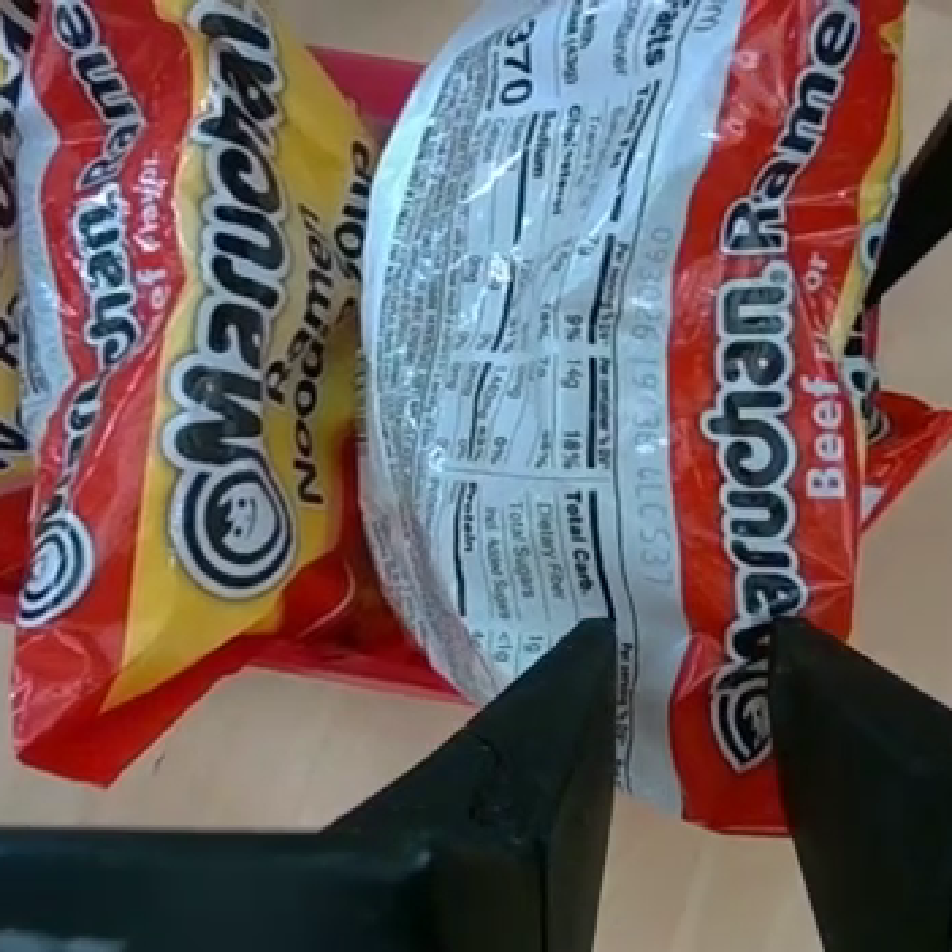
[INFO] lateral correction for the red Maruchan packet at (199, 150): left
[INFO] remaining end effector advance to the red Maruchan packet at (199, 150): 5 cm
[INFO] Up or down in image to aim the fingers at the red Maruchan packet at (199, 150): up
